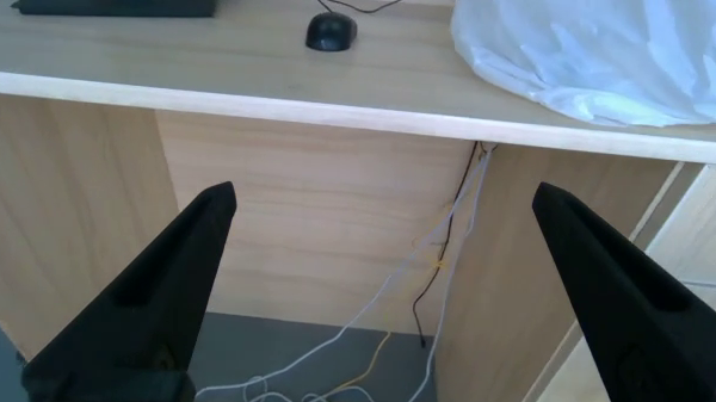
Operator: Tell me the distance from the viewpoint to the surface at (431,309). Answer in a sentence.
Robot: In this image, the depth of the surface at (431,309) is roughly 107.1cm.
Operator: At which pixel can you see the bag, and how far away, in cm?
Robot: (598,48), 29.0cm
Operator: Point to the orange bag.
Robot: I can't tell, because I don't see any orange bag.
